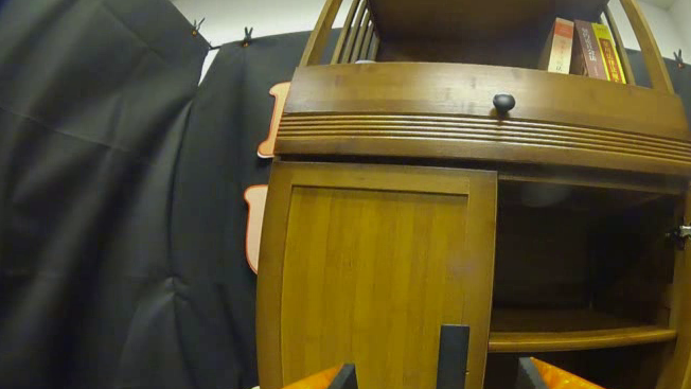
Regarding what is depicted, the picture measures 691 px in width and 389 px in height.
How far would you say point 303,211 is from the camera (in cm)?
40.0

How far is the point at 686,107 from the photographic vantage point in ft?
2.107

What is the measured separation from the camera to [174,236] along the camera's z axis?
0.947 metres

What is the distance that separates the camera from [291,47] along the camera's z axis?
110.3 centimetres

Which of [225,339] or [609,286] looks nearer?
[609,286]

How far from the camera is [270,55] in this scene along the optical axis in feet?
3.683

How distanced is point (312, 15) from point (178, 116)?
44.19 inches

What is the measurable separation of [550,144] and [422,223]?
177mm

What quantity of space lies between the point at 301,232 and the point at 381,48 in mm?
697

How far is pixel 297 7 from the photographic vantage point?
174.3 cm

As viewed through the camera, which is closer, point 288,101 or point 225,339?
point 288,101

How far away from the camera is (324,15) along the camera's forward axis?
515 millimetres

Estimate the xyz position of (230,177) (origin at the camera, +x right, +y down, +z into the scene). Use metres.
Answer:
(-0.377, -0.064, 1.059)

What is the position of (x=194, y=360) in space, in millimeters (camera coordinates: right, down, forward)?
(-523, 568, 888)

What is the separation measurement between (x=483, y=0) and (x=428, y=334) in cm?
77.6

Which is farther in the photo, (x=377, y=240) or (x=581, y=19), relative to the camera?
(x=581, y=19)

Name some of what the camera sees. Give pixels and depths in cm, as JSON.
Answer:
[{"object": "wooden shoe cabinet", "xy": [479, 250], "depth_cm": 33.5}]

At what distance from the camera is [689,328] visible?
201 millimetres
